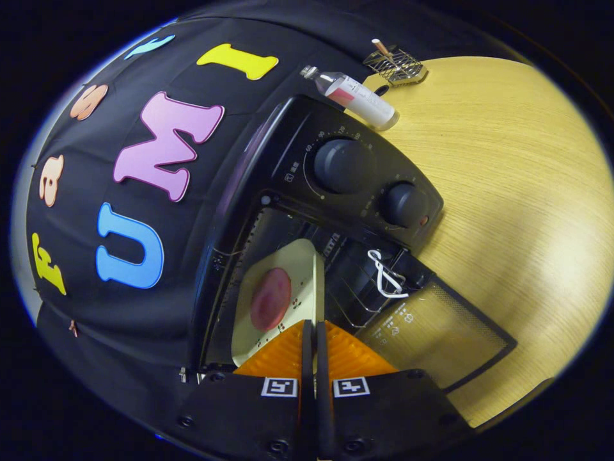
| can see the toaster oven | 1 |
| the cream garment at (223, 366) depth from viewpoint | Not found |
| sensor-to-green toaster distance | Not visible |
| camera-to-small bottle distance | 264 mm |
